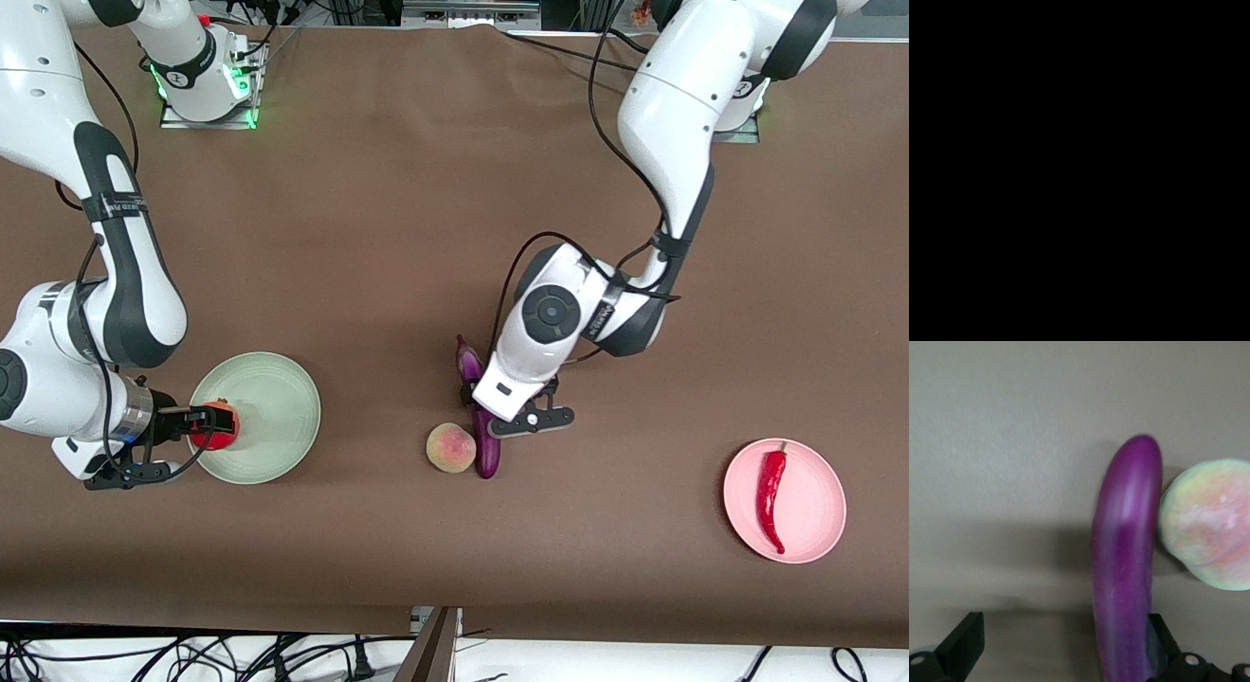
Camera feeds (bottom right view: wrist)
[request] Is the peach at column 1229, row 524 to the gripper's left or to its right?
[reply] Right.
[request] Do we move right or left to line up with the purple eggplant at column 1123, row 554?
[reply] Right.
